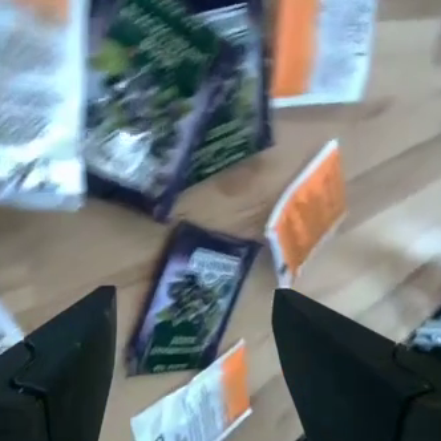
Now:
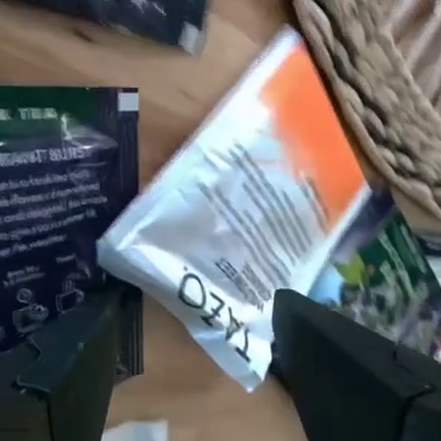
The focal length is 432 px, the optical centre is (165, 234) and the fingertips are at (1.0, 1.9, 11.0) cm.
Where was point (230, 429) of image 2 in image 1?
[67, 252]
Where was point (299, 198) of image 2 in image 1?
out of view
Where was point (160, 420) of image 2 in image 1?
out of view
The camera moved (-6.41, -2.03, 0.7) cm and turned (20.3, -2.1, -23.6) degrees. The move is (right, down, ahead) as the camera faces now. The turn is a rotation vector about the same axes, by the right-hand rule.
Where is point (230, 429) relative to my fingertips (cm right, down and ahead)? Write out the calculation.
Match in image 1: (67, 252)
Lens distortion: small
With the camera's turn undone = (67, 252) rotated by (-20.3, 2.1, 23.6) degrees = (46, 367)
Parallax in x = 46 - 230 = -184 px
Pixels from centre = 46 - 165 = -119 px
Depth = (focal length * move right - pixels from centre * move ahead) / parallax = (432 * (-6.41) - (-119) * 0.7) / (-184) = (-2769.12 - (-83.3)) / (-184) = -2685.82 / (-184) = 14.6 cm
Right of the camera = (x - centre x) * depth / focal length = (230 - 165) * 14.6 / 432 = 2.2 cm
Down from the camera = (y - centre y) * depth / focal length = (429 - 234) * 14.6 / 432 = 6.6 cm
From the fingertips = (right, down, depth) - fingertips = (2.2, 6.6, 14.6) - (1.0, 1.9, 11.0) = (1.2, 4.7, 3.6) cm
Between the fingers? no
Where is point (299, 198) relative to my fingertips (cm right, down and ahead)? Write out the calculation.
Match in image 1: out of view, so can't triangulate
Depth ~ 12.5 cm
Right of the camera = (x - centre x) * depth / focal length = (299 - 165) * 12.5 / 432 = 3.9 cm
Down from the camera = (y - centre y) * depth / focal length = (198 - 234) * 12.5 / 432 = -1.0 cm
From the fingertips = (right, down, depth) - fingertips = (3.9, -1.0, 12.5) - (1.0, 1.9, 11.0) = (2.9, -2.9, 1.5) cm
Between the fingers? no
